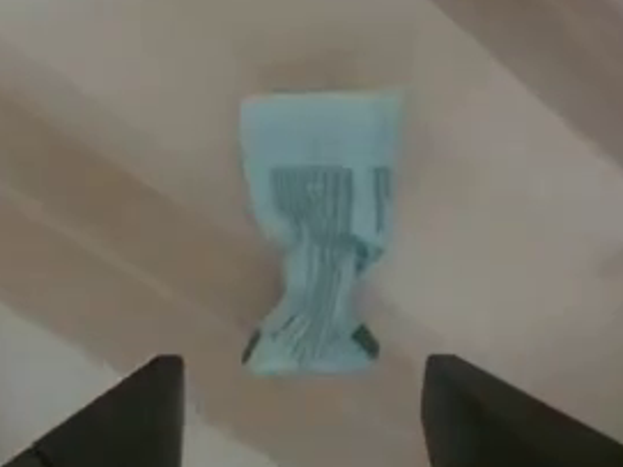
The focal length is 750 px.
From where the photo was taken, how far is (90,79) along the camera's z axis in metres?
0.121

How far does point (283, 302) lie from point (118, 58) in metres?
0.051

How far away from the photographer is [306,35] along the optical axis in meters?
0.124

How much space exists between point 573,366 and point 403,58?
0.075 meters

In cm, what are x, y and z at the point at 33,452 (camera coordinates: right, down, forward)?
(-2.8, 2.2, 7.1)

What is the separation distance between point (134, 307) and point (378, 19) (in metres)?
0.067

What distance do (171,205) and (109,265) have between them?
0.64 inches

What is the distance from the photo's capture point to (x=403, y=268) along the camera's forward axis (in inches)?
5.65

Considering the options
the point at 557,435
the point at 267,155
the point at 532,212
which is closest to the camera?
the point at 557,435

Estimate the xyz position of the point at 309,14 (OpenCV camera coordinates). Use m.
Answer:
(-0.001, -0.036, 0.123)

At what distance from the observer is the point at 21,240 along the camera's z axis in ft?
0.421

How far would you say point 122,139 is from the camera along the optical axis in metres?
0.125

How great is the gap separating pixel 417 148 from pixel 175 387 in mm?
65

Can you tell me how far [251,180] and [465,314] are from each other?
5.3 cm

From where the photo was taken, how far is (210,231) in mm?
134

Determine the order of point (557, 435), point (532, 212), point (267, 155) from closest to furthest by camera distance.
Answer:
point (557, 435) → point (267, 155) → point (532, 212)

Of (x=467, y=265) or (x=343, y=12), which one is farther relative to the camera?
(x=467, y=265)

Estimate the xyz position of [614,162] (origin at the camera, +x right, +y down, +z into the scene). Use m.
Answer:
(0.055, -0.013, 0.143)

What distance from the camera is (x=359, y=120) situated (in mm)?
122

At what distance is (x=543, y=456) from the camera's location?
0.076 metres

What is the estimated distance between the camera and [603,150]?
0.465ft

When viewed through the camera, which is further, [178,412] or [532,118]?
[532,118]
